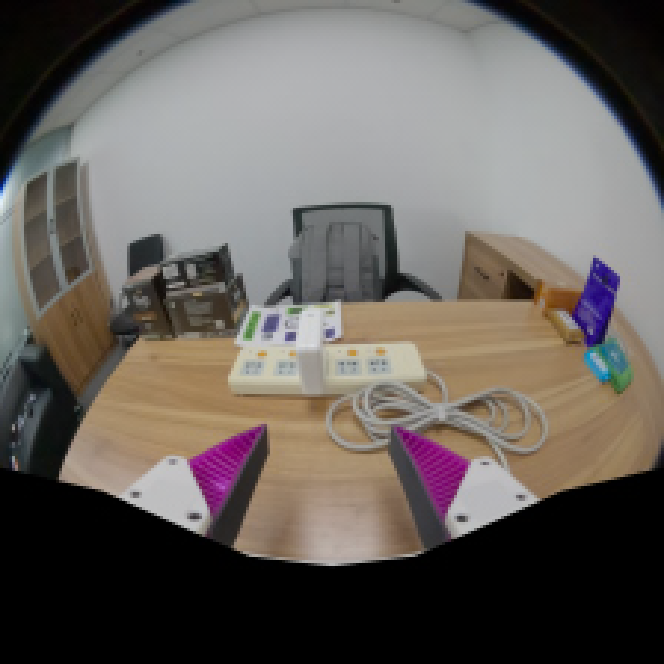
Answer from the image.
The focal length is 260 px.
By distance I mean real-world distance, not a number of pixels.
### Please estimate how far the spot at 493,164 lies from the spot at 339,265. Round it.
about 55in

### I want to know how far the spot at 339,265 is from the camera. Round it.
about 35in

### Does the camera see the spot at 247,134 from a shorter distance than the spot at 336,232?
no

### The spot at 185,324 is less than 9in from camera, true?
no

### please estimate depth for the spot at 493,164
Round it.
about 47in

### From the camera, how far is the spot at 200,137? Round it.
about 42in

### From the camera, how far is the spot at 125,333? Round it.
about 48in

